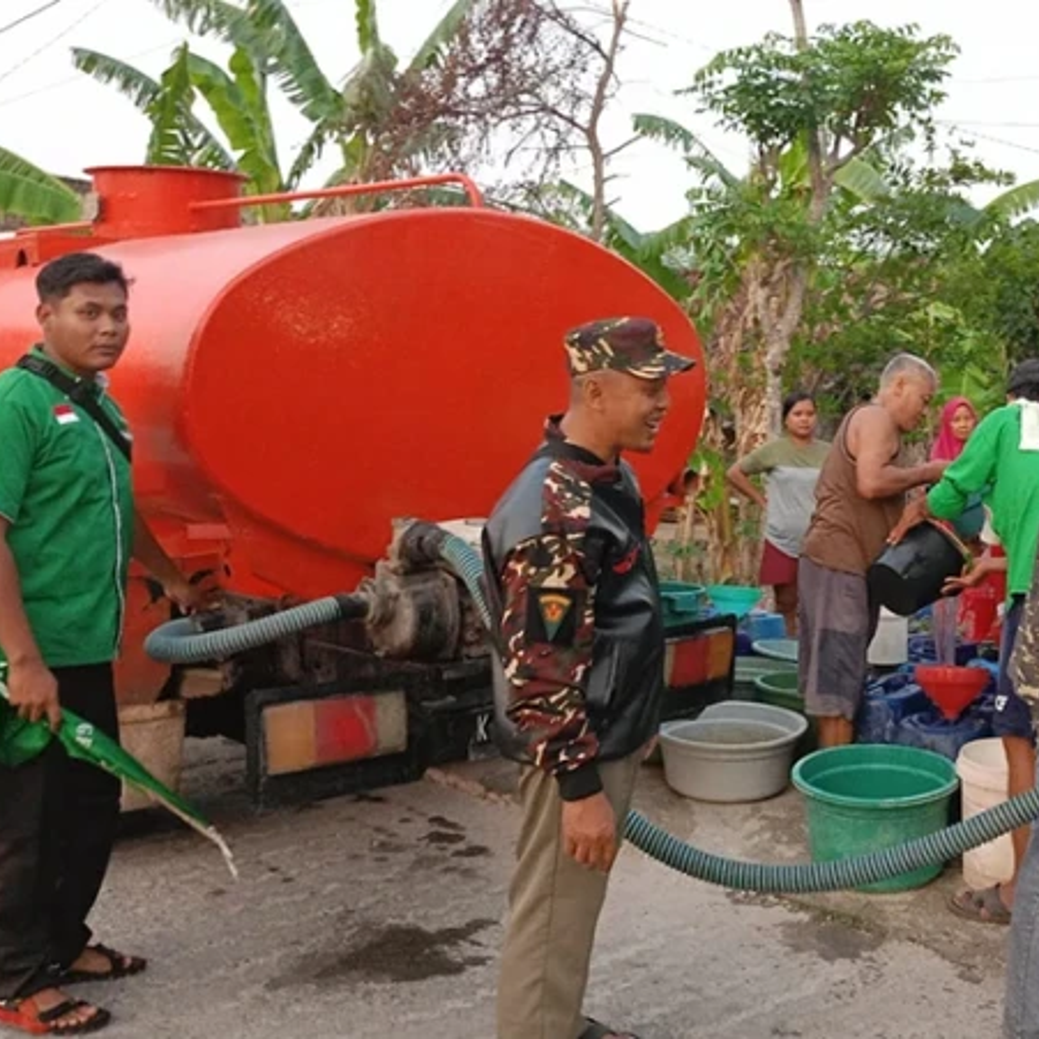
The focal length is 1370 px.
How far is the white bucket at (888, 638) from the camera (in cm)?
639.1
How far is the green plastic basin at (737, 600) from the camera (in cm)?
752.3
